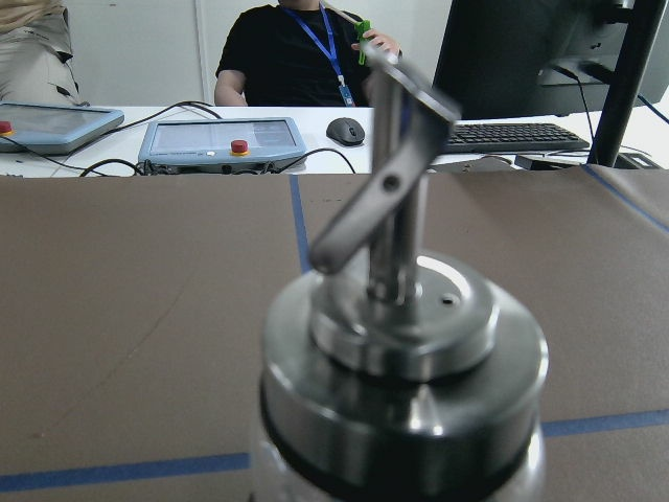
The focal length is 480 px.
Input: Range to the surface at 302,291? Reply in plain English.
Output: From the viewpoint of this photo, the surface at 302,291 is 176 mm away.
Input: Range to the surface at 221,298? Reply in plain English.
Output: From the viewpoint of this photo, the surface at 221,298 is 389 mm away.
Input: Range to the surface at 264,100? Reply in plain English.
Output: From the viewpoint of this photo, the surface at 264,100 is 1569 mm away.
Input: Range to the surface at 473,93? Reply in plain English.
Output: From the viewpoint of this photo, the surface at 473,93 is 716 mm away.
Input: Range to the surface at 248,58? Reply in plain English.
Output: From the viewpoint of this photo, the surface at 248,58 is 1572 mm away.
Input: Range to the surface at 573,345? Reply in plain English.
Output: From the viewpoint of this photo, the surface at 573,345 is 360 mm away.
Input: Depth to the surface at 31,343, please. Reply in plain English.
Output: Seen from the camera, the surface at 31,343 lies at a depth of 334 mm.
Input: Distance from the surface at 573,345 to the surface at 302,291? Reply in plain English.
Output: The vector from the surface at 302,291 to the surface at 573,345 has a length of 270 mm.
